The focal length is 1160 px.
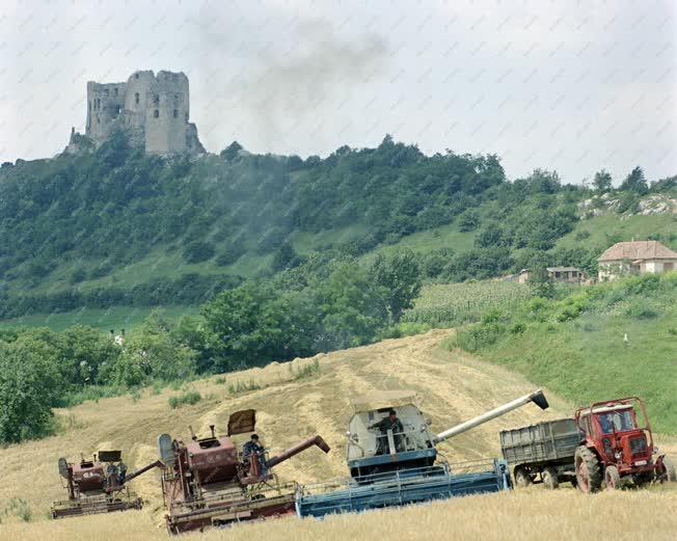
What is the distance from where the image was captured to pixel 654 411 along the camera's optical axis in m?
46.6

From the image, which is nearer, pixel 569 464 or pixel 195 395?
pixel 569 464

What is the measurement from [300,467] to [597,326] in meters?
26.2

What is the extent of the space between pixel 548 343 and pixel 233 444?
3436 cm

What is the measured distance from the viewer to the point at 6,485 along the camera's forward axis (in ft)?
146

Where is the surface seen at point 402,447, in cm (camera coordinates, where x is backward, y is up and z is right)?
(-2770, -420, 152)

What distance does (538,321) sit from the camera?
64.2 m

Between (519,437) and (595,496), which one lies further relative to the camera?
(519,437)

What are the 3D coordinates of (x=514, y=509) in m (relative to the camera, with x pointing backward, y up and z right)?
(-21.94, -4.50, 3.32)

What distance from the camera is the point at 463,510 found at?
73.2 feet

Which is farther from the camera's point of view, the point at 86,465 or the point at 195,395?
the point at 195,395

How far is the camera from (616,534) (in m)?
18.0

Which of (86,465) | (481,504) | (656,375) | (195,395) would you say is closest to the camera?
(481,504)

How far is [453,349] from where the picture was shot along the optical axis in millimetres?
65375

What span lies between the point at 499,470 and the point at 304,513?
15.0 feet

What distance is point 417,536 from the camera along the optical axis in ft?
64.6

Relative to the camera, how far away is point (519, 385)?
174 feet

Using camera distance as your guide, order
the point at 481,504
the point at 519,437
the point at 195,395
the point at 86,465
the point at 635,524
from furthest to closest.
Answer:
the point at 195,395, the point at 86,465, the point at 519,437, the point at 481,504, the point at 635,524

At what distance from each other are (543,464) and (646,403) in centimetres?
2155

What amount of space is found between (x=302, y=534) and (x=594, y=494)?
6.49 metres

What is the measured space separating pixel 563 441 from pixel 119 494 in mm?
16285

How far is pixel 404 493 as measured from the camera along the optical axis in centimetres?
2531

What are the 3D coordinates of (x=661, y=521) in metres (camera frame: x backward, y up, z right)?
(-18.88, -4.07, 5.24)
